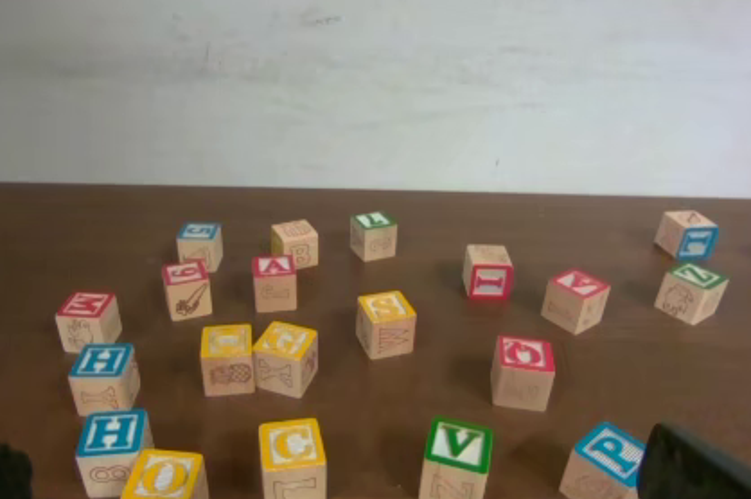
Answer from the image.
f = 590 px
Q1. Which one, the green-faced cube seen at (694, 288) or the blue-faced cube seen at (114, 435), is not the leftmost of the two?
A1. the green-faced cube

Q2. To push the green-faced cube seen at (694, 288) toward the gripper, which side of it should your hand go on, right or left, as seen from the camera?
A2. right

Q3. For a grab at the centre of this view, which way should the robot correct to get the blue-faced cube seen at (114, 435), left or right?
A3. left

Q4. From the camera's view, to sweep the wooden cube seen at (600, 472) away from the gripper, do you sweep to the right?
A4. yes

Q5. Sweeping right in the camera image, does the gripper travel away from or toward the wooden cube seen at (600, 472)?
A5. toward

